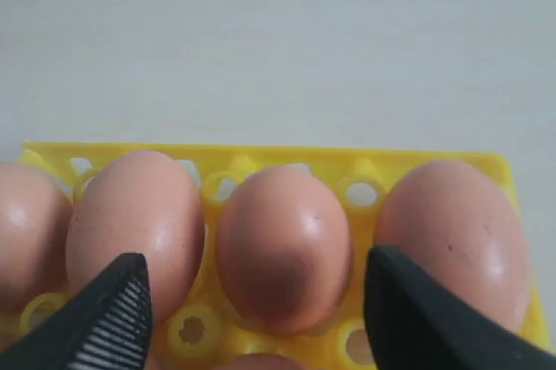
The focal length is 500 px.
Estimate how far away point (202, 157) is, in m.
0.199
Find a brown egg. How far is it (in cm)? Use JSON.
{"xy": [284, 247], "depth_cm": 13.3}
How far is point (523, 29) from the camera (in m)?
0.265
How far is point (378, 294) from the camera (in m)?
0.109
